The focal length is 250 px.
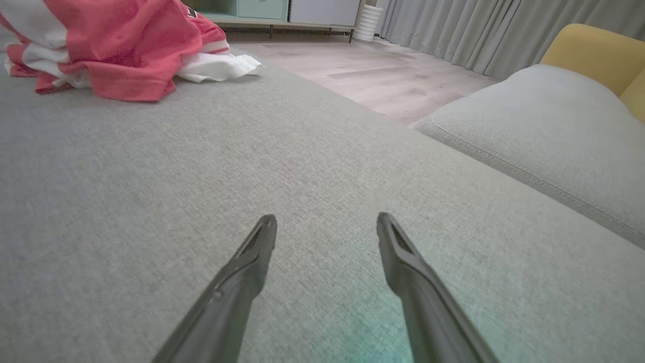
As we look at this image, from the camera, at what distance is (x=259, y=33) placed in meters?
2.290

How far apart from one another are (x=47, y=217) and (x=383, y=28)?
13.788ft

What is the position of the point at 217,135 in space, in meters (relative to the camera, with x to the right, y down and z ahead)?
(-0.083, -0.052, 0.196)

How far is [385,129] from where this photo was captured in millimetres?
273

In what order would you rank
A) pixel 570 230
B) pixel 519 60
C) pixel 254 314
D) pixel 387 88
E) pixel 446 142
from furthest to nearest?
pixel 519 60 → pixel 387 88 → pixel 446 142 → pixel 570 230 → pixel 254 314

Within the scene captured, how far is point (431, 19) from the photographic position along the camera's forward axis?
3018 millimetres

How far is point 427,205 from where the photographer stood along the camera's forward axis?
0.173 meters

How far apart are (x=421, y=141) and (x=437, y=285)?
9.05 inches

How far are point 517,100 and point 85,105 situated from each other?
789 millimetres

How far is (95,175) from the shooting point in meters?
0.150

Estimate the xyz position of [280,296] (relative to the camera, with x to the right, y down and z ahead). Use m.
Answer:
(-0.019, 0.042, 0.111)

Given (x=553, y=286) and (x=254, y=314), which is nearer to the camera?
(x=254, y=314)

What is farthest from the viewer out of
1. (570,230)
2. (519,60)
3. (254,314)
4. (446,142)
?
(519,60)

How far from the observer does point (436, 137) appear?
446mm

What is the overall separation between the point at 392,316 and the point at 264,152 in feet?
0.460

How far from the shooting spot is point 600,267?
0.163 metres

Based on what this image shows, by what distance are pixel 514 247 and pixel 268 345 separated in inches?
6.27

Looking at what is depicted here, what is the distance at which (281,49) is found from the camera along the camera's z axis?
1992 mm

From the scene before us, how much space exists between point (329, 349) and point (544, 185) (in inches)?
17.05

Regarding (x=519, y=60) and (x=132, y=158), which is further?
(x=519, y=60)

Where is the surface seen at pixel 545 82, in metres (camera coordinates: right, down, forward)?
(0.817, -0.439, 0.874)

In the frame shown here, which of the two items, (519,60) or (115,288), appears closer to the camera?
(115,288)

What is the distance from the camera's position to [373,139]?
241 mm
